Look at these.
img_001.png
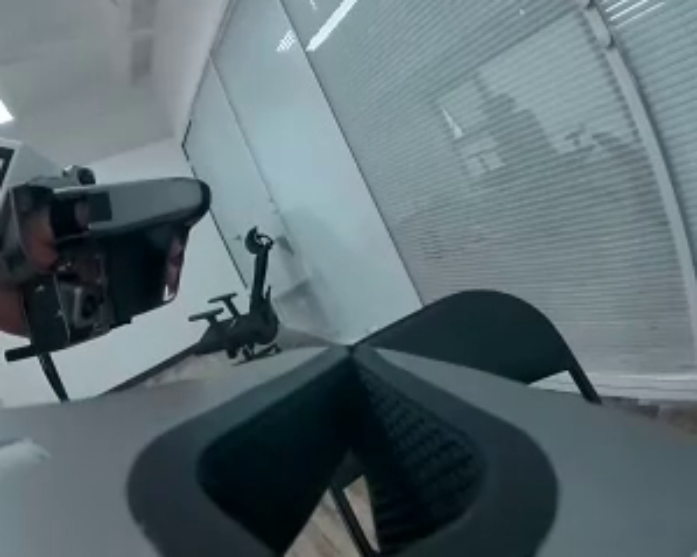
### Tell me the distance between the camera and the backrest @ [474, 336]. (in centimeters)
59.8 cm

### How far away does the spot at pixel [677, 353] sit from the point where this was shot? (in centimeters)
87.2 cm

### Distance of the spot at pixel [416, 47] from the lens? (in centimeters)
104.3 cm

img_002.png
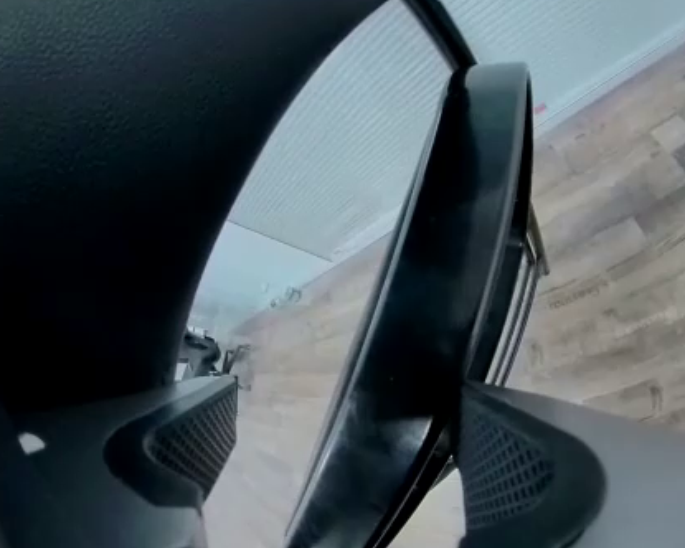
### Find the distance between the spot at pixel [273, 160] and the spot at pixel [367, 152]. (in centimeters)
35.7 cm

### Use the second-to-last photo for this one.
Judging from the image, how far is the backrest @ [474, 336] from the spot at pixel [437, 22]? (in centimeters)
98.9 cm

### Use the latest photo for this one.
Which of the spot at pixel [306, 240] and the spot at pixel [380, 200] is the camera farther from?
the spot at pixel [306, 240]

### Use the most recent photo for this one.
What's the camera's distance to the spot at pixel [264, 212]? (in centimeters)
114.2 cm

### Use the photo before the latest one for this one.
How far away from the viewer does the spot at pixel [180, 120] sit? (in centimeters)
349.8 cm

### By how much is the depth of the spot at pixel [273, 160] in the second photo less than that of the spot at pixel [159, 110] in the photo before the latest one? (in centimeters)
294.8 cm

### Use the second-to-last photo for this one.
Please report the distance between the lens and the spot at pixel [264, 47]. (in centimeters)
175.5 cm

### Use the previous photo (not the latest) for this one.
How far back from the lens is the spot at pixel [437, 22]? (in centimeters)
92.3 cm

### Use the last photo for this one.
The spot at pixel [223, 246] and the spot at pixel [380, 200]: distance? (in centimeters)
95.3 cm

